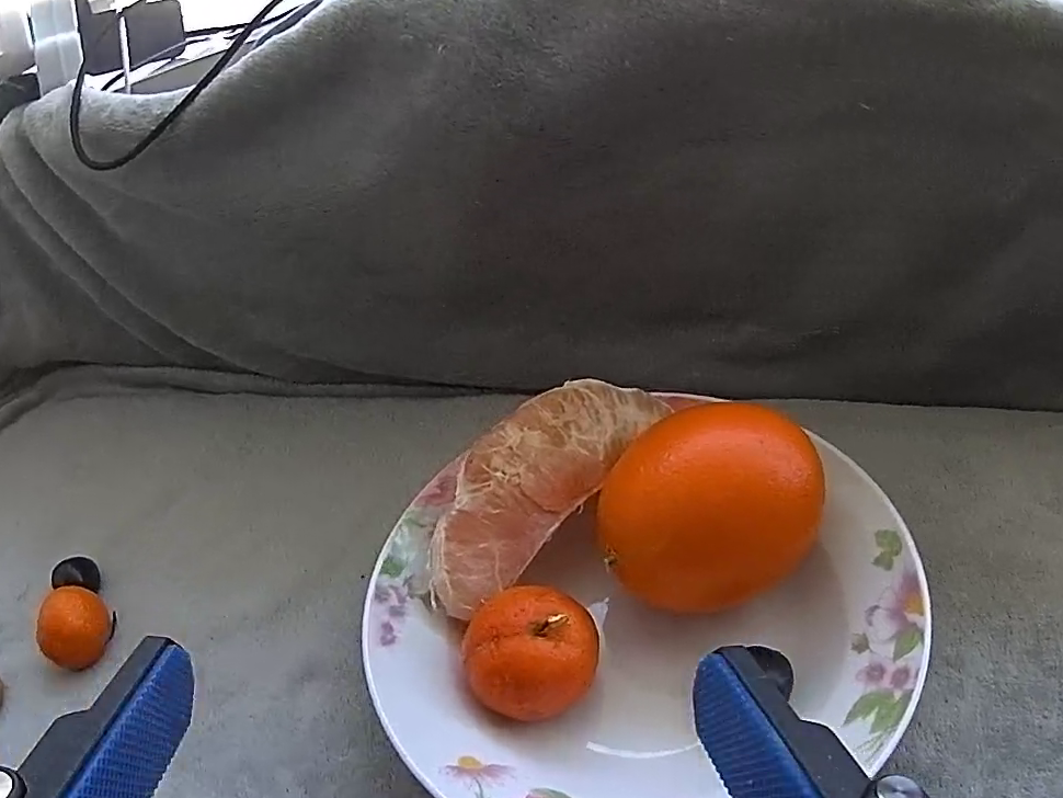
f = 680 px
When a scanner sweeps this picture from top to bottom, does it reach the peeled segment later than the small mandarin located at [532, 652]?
no

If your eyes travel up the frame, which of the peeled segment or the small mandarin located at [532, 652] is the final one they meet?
the peeled segment

